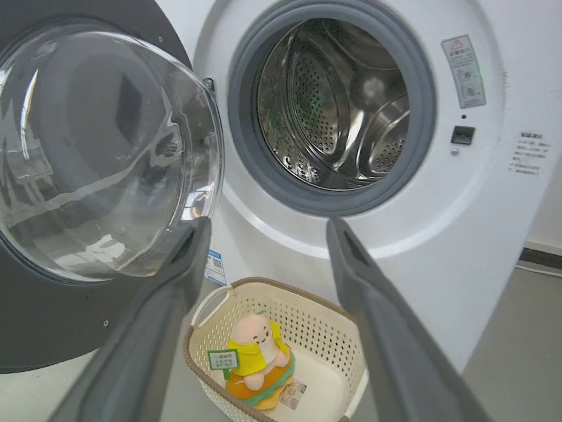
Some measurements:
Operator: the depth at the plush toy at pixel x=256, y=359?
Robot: 49.5 cm from the camera.
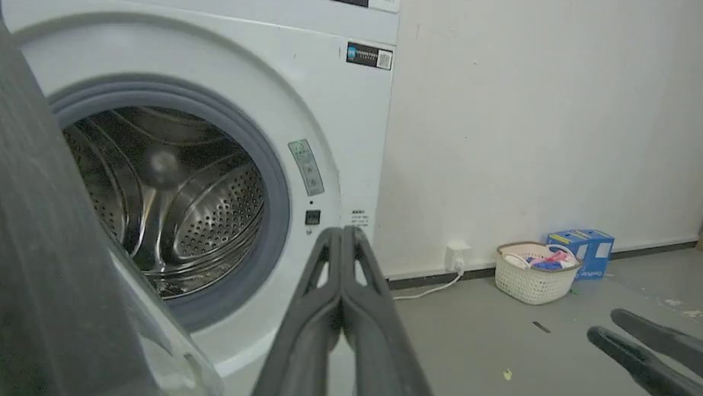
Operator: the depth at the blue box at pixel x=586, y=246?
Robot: 148.0 cm from the camera.
